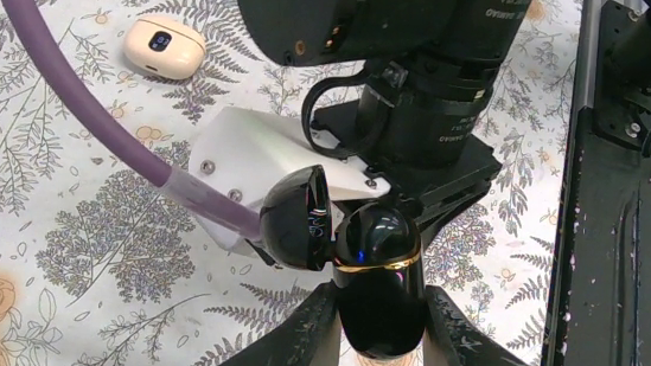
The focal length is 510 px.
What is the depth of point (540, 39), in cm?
52.5
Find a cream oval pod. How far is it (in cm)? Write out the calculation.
Location: (164, 44)
Edge pixels: (129, 31), (200, 63)
Size in the image = √((200 − 129)² + (63 − 31)²) = 78 px
Physical size ≈ 5.4 cm
Depth = focal length × physical size ÷ size in the image = 510 × 5.4 ÷ 78 = 35.3 cm
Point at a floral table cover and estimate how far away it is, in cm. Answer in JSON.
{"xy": [55, 274], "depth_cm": 30.6}
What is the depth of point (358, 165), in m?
0.235
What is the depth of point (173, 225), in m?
0.339
